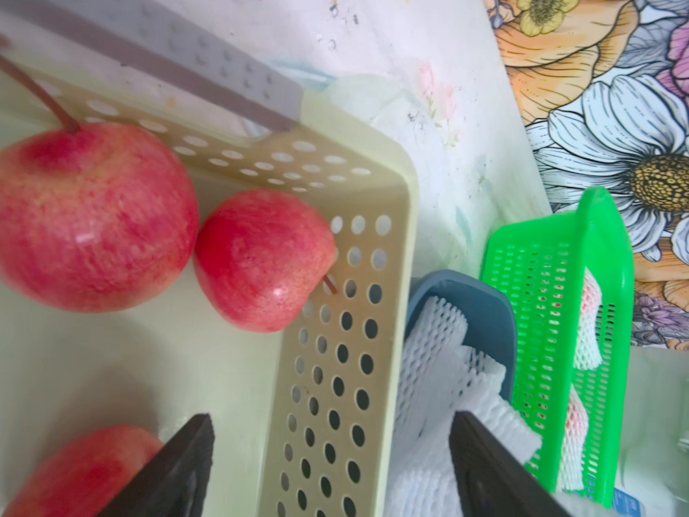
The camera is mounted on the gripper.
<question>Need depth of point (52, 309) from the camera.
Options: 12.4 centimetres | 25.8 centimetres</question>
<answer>12.4 centimetres</answer>
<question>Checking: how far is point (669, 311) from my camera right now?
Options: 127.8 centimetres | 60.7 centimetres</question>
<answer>60.7 centimetres</answer>
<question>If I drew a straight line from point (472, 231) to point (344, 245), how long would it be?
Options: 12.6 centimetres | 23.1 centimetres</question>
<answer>23.1 centimetres</answer>
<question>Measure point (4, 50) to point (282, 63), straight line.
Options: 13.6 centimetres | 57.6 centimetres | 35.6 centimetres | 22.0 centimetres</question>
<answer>13.6 centimetres</answer>
